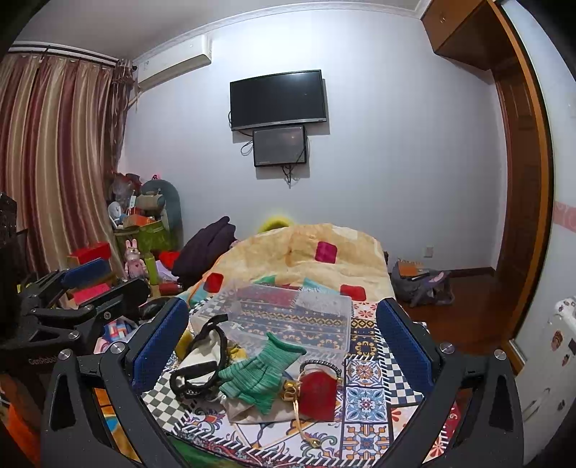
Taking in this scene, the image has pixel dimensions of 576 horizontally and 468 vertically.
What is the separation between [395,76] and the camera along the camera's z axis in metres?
1.236

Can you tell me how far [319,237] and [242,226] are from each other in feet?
3.431

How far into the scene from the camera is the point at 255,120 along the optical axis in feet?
4.913

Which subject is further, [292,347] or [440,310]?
[440,310]

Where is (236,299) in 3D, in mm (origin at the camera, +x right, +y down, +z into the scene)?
(-103, 137, 487)

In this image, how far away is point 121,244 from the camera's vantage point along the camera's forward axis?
1567mm

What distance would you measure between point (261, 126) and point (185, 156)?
75.0 cm

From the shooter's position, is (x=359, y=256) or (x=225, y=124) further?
(x=225, y=124)

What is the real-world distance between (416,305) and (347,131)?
4.417ft

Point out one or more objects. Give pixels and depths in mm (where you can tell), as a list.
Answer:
- red pouch (319, 391): 242 mm
- beige drawstring bag (248, 409): 225 mm
- green knitted glove (261, 371): 244 mm
- clear plastic box (288, 317)

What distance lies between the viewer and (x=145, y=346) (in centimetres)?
6.8

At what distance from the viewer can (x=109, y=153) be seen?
1.619 metres

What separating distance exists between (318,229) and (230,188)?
3.475 feet

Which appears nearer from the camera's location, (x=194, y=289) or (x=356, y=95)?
(x=194, y=289)

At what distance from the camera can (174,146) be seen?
1747 mm

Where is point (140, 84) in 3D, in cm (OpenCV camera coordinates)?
(-145.7, -159.8, 151.9)

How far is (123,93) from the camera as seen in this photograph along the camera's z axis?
151.3 centimetres

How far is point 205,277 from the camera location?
87.3cm
